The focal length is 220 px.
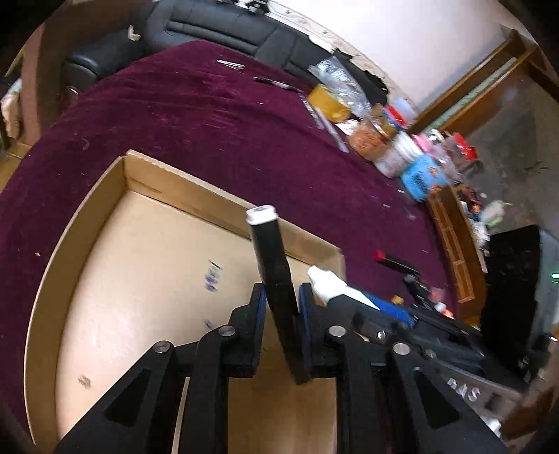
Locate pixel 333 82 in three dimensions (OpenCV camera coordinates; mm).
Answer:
(307, -887, 979)

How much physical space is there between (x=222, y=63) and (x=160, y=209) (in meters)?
0.38

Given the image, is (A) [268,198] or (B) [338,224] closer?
(A) [268,198]

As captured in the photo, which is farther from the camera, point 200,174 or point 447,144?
point 447,144

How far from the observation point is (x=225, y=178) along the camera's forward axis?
0.663 feet

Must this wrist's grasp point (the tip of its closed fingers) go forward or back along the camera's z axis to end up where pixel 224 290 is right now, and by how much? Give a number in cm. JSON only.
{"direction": "forward", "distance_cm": 2.3}

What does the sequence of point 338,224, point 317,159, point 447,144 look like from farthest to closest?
point 447,144
point 317,159
point 338,224

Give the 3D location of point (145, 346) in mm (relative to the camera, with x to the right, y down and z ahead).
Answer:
(-87, 71, 104)

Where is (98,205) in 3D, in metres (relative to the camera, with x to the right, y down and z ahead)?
(-0.125, -0.021, 0.106)

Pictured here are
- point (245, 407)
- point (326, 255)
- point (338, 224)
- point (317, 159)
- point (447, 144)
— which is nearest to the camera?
point (245, 407)

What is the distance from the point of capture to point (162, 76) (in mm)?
215

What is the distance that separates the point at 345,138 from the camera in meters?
0.42

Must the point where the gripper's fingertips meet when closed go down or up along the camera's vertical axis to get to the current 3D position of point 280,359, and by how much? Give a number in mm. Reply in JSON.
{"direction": "down", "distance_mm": 62}

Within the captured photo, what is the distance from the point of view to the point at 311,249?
0.18 m

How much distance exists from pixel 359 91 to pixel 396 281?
1.23m

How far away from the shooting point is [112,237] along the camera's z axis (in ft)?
0.39

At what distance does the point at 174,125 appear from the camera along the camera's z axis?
193 mm

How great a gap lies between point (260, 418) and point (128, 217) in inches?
7.17

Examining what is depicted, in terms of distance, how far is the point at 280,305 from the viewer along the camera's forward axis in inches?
3.73

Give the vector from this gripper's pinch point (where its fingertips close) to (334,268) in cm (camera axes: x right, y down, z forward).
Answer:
(4.7, -0.7, 5.1)

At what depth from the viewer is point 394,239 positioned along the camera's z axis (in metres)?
0.34

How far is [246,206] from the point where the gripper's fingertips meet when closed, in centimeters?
6.6

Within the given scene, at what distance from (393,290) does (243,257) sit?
23.2 cm

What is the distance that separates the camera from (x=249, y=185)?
215 millimetres

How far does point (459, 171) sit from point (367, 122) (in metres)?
0.28

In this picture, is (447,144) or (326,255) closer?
(326,255)

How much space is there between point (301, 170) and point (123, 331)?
0.27m
